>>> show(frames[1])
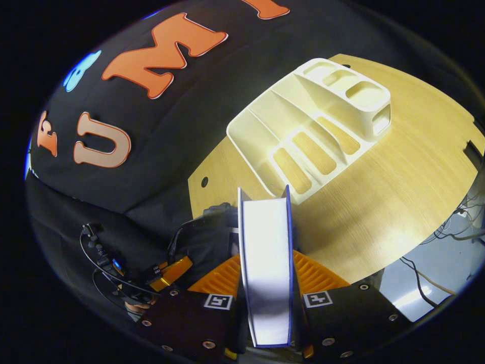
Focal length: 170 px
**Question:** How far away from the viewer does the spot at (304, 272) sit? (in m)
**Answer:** around 0.093m

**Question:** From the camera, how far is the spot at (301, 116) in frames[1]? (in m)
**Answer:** around 0.404m

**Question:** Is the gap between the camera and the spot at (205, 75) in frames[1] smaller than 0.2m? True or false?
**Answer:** false

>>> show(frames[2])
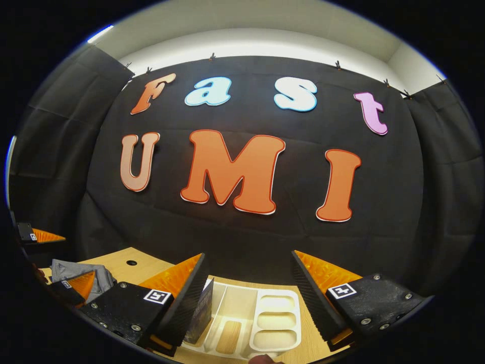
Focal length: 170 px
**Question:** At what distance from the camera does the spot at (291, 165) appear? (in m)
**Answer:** around 0.514m

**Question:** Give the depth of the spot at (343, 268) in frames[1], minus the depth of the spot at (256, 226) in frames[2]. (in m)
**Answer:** -0.292m

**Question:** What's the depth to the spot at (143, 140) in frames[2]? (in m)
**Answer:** around 0.614m

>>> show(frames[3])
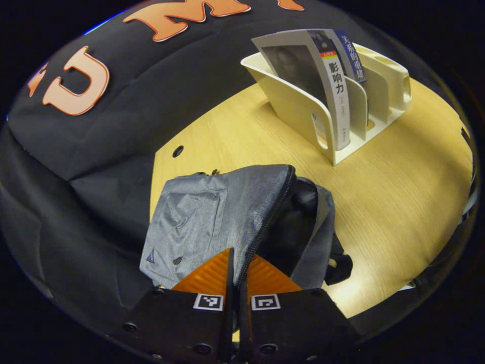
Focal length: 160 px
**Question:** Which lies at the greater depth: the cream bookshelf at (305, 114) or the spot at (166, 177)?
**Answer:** the spot at (166, 177)

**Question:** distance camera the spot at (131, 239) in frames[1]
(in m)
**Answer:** around 0.706m

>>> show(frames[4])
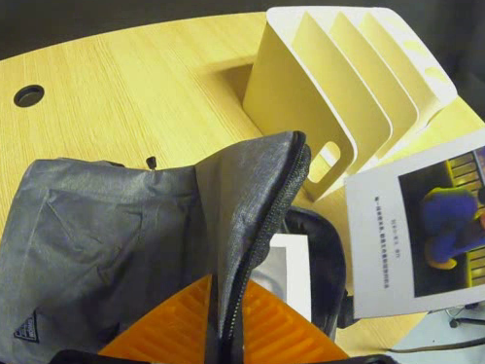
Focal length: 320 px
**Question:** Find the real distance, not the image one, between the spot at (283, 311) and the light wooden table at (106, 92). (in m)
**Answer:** around 0.485m

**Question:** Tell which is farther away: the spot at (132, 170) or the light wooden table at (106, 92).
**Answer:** the light wooden table at (106, 92)

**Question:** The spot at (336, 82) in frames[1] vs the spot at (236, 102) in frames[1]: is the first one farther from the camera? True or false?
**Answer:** false

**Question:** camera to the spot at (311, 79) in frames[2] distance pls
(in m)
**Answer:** around 0.524m

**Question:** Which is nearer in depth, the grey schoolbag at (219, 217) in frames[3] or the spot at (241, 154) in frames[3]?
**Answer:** the grey schoolbag at (219, 217) in frames[3]

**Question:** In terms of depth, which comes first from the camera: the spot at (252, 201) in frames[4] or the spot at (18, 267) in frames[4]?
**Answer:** the spot at (252, 201) in frames[4]

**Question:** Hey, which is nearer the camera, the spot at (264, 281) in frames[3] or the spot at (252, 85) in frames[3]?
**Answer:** the spot at (264, 281) in frames[3]

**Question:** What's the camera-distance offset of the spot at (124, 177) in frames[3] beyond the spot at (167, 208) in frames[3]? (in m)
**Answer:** around 0.331m

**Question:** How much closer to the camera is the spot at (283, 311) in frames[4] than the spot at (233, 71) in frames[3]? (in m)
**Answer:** 0.378m

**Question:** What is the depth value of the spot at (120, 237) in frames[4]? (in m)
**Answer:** around 0.320m

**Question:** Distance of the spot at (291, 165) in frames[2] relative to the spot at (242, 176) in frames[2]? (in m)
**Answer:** around 0.171m

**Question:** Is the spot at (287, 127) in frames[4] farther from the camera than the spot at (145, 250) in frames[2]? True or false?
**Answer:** false

